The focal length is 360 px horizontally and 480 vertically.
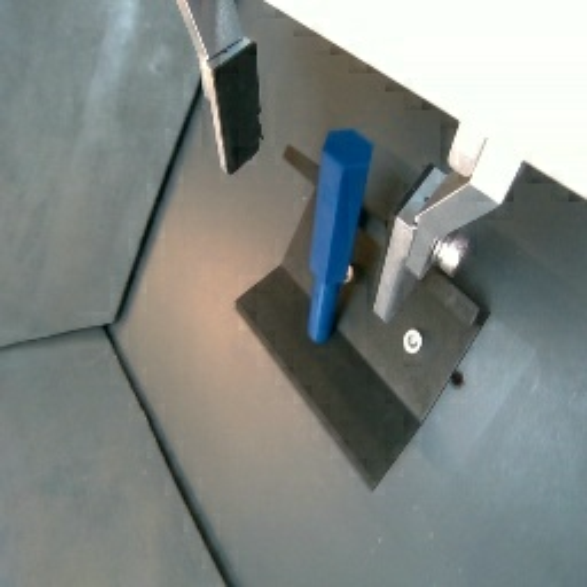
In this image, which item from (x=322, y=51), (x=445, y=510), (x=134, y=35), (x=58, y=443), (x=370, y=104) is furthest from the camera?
(x=58, y=443)

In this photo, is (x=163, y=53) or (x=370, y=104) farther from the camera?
(x=163, y=53)

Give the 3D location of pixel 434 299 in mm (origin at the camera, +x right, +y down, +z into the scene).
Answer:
(81, 3, 195)

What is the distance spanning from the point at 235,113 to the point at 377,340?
0.125 meters

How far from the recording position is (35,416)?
0.337m

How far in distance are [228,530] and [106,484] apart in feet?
0.374

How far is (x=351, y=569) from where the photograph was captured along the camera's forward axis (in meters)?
0.223

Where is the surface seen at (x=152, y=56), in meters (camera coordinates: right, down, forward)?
(-0.115, -0.152, 0.302)

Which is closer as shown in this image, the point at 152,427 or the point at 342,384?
the point at 342,384

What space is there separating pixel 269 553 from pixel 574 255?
233 millimetres

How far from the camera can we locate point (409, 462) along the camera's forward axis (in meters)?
0.206

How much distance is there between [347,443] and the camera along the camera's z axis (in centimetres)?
18.9

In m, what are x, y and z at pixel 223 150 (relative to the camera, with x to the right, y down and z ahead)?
(-0.028, -0.048, 0.158)

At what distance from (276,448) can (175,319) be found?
13.3 cm

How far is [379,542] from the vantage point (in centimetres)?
21.4

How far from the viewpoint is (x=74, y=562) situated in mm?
279

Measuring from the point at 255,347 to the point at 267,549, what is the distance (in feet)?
0.363

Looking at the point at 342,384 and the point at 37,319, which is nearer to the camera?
the point at 342,384

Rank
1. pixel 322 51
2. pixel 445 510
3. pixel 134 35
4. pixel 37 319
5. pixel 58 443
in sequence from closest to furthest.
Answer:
pixel 445 510, pixel 322 51, pixel 134 35, pixel 58 443, pixel 37 319

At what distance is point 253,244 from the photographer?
0.913 ft

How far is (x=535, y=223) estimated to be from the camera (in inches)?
6.95

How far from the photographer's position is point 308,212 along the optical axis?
0.795ft

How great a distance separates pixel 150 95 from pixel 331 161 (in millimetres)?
234
